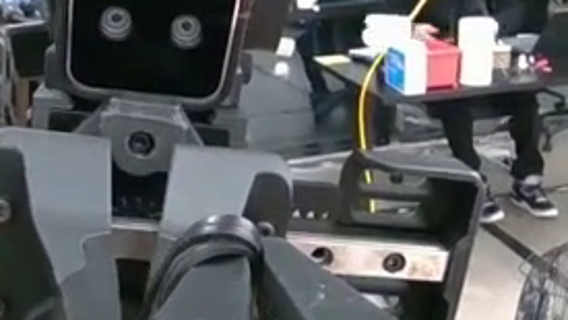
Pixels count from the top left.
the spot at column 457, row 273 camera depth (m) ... 0.19
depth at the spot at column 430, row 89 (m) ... 2.32
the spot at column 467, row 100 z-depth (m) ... 2.86
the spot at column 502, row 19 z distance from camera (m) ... 2.65
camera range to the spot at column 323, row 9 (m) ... 3.80
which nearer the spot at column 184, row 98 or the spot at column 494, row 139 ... spot at column 184, row 98
